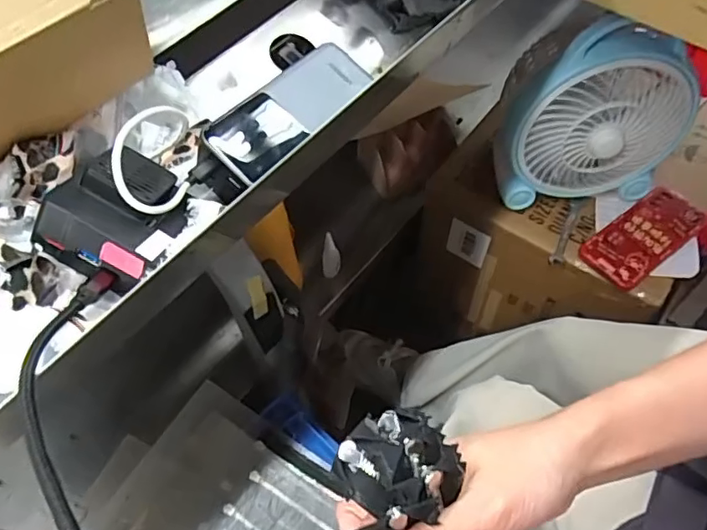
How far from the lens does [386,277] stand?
3.177ft

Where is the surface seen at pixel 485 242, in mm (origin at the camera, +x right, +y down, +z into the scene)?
(185, -31, 782)

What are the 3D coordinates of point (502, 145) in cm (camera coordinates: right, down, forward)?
(17.9, -14.5, 67.3)

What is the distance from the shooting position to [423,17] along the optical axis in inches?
18.15

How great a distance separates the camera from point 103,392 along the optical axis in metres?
0.710

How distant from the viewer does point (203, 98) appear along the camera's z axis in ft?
1.341

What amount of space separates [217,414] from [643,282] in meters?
0.521

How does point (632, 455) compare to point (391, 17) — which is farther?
point (391, 17)

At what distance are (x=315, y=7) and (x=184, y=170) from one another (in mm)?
187

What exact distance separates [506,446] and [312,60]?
27.4 cm

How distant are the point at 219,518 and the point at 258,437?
0.259 ft

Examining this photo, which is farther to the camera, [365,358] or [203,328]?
[365,358]

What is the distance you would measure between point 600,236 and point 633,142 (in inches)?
4.89

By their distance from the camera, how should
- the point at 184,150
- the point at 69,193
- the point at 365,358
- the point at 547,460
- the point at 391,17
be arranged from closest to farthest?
the point at 547,460
the point at 69,193
the point at 184,150
the point at 391,17
the point at 365,358

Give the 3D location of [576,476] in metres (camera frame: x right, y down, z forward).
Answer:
(0.106, 0.101, 0.267)

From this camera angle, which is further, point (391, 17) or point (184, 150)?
point (391, 17)

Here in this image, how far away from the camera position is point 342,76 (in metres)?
0.387

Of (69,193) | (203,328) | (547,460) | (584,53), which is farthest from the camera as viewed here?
(203,328)

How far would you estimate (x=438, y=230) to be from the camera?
2.892 ft

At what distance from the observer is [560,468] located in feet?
0.871

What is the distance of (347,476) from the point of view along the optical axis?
25.5 cm

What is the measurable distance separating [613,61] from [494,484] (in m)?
0.479

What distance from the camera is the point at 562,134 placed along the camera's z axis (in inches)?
24.89
